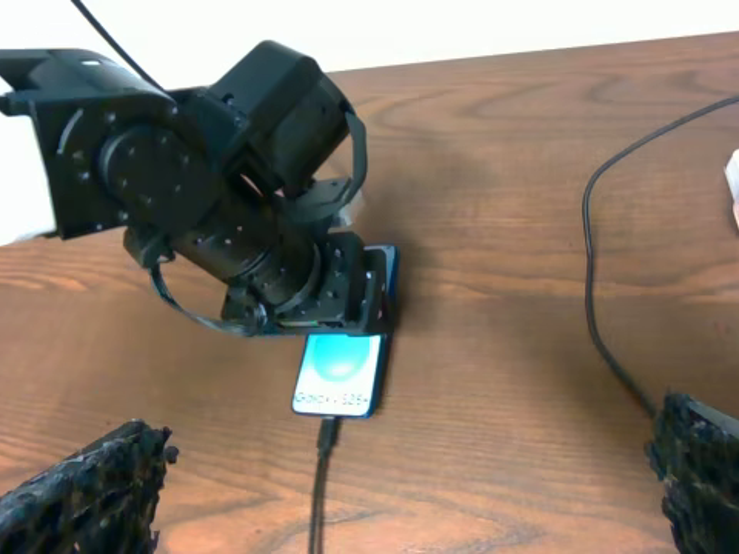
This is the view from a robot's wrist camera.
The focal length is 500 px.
Tell me whether the phone at (344,360) is left or right of the end effector. -> left
How far ahead of your fingertips is the phone at (344,360), counting only the way the gripper faces in cm? Just the number. -> 26.3
